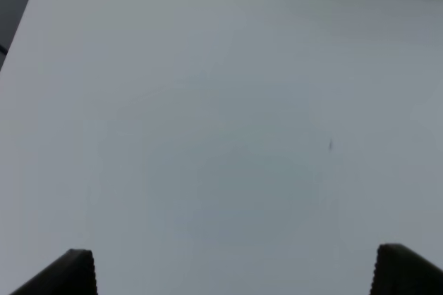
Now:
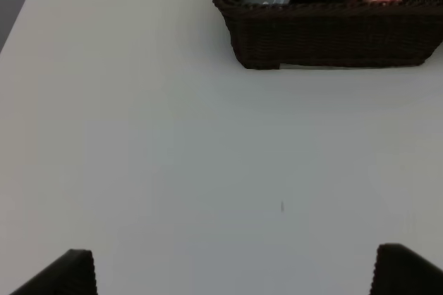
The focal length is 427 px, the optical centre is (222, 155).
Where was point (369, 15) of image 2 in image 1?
out of view
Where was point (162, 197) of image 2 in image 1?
[214, 120]
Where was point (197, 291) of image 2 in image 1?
[239, 217]
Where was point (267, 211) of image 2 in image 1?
[318, 148]
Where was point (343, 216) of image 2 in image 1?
[396, 163]
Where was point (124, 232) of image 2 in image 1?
[175, 151]
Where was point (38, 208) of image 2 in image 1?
[94, 115]
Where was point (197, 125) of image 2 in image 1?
[258, 45]
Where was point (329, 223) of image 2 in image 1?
[380, 168]
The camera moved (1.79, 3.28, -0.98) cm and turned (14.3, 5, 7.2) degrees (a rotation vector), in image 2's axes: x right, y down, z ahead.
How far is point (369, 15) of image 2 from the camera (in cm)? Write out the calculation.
Match in image 1: out of view, so can't triangulate
Depth by eye ≈ 44.9 cm
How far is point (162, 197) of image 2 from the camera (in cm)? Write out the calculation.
Match in image 1: (214, 120)
Lens distortion: small
Corrected for the turn = (214, 120) rotated by (-14.3, -5, -7.2) degrees = (179, 231)
Shift in y = 231 − 197 = 34 px
Pixels from centre = 231 − 155 = 76 px
Depth = (focal length × move down − pixels from centre × move ahead) / shift = (427 × 3.28 − 76 × (-0.98)) / 34 = (1400.56 − (-74.48)) / 34 = 1475.04 / 34 = 43.4 cm
